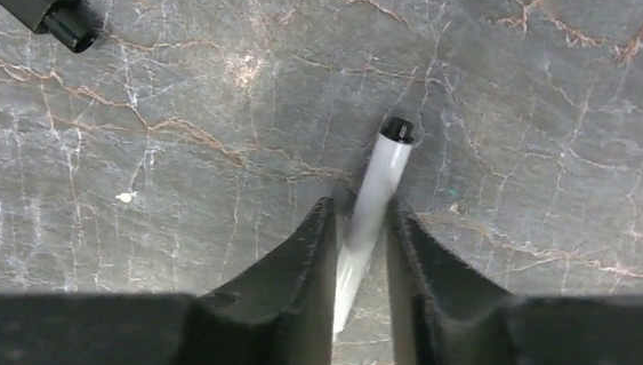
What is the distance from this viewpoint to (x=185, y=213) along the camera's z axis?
16.4 cm

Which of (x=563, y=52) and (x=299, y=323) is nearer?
(x=299, y=323)

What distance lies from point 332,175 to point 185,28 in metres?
0.061

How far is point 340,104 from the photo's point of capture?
14.4 cm

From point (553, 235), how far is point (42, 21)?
159mm

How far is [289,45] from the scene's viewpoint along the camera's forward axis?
5.55 inches

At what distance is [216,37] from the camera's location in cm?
14.4

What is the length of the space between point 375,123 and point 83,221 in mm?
102

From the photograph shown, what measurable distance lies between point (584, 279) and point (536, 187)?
1.38 inches

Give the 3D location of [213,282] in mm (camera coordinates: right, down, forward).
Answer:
(-36, 33, 171)

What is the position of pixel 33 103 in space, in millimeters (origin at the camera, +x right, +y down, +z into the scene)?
(-89, -25, 160)

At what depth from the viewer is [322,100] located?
5.69 inches

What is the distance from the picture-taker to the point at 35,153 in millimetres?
166

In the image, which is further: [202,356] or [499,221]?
[499,221]

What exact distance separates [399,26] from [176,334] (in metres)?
0.117

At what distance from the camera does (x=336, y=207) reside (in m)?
0.155

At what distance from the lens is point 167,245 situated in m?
0.169

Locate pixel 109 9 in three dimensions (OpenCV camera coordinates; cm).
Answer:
(-6.1, -5.0, 14.6)

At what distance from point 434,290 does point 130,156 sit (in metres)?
0.115

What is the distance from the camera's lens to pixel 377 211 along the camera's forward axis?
0.143m

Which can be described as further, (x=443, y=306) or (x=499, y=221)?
(x=499, y=221)

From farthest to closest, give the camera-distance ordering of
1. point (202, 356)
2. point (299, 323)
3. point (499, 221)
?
point (499, 221), point (299, 323), point (202, 356)

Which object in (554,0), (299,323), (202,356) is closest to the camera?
(202,356)
